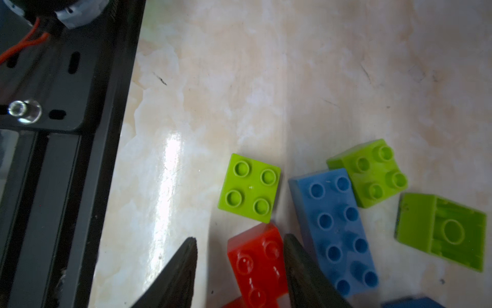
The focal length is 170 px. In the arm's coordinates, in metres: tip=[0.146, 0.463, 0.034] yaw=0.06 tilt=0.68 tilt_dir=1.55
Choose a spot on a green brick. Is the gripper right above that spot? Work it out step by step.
Green brick: pixel (378, 179)
Where the gripper would land: (240, 246)
Offset right in the image: about 0.084 m
Offset up in the image: about 0.035 m
Image right, in the arm's axes = (cos(yaw), sin(yaw)) = (cos(0.06), sin(0.06)) = (0.998, 0.060)
Image up, in the arm's axes = (-sin(yaw), cos(yaw)) = (-0.060, 0.998)
Move = offset right * image right + offset up * image up = 0.084 * (0.998, 0.060) + 0.035 * (-0.060, 0.998) = (0.082, 0.040) m
New position = tip + move = (0.146, 0.463) + (0.082, 0.040) = (0.228, 0.503) m
Length of the move = sqrt(0.082^2 + 0.040^2) = 0.091 m
Lined up (within 0.02 m)? 0.091 >= 0.02, so no
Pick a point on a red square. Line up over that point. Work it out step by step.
Red square: pixel (255, 248)
Where the gripper would land: (240, 246)
Offset right in the image: about 0.008 m
Offset up in the image: about 0.000 m
Image right, in the arm's axes = (cos(yaw), sin(yaw)) = (cos(0.06), sin(0.06)) = (0.998, 0.060)
Image up, in the arm's axes = (-sin(yaw), cos(yaw)) = (-0.060, 0.998)
Move = offset right * image right + offset up * image up = 0.008 * (0.998, 0.060) + 0.000 * (-0.060, 0.998) = (0.008, 0.000) m
New position = tip + move = (0.146, 0.463) + (0.008, 0.000) = (0.154, 0.463) m
Length of the move = sqrt(0.008^2 + 0.000^2) = 0.008 m
Lined up already (within 0.02 m)? 0.008 < 0.02, so yes
